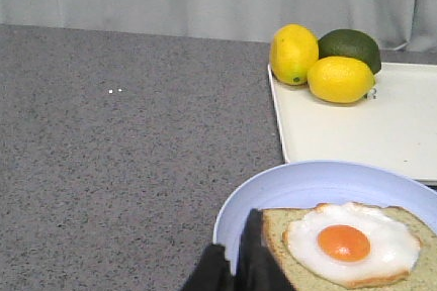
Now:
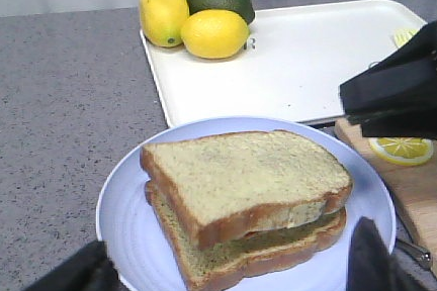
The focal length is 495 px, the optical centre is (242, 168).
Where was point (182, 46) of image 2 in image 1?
[305, 86]
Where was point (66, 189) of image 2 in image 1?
[184, 201]
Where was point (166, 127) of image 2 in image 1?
[282, 161]
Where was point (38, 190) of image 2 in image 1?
[160, 197]
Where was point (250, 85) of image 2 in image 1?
[367, 134]
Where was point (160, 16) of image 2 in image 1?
[291, 56]
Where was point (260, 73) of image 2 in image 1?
[379, 124]
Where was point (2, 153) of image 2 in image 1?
[133, 157]
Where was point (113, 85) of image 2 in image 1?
[237, 112]
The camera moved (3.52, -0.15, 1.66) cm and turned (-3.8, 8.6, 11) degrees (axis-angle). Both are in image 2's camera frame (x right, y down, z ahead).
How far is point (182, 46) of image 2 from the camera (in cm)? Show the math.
Match in image 1: (305, 86)
Lens distortion: small
Corrected for the turn = (305, 86) rotated by (3.8, -8.6, -11) degrees = (211, 49)
Shift in x = 211 - 182 = 29 px
Pixels from centre = 211 - 242 = -31 px
Depth = (focal length · move right - pixels from centre · move ahead) / shift = (495 · 3.52 - (-31) · 1.66) / 29 = (1742.4 - (-51.46)) / 29 = 1793.86 / 29 = 61.9 cm
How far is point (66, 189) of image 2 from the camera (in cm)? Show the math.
Match in image 1: (184, 201)
Lens distortion: small
Corrected for the turn = (184, 201) rotated by (3.8, -8.6, -11) degrees = (112, 187)
Shift in x = 112 - 66 = 46 px
Pixels from centre = 112 - 242 = -130 px
Depth = (focal length · move right - pixels from centre · move ahead) / shift = (495 · 3.52 - (-130) · 1.66) / 46 = (1742.4 - (-215.8)) / 46 = 1958.2 / 46 = 42.6 cm
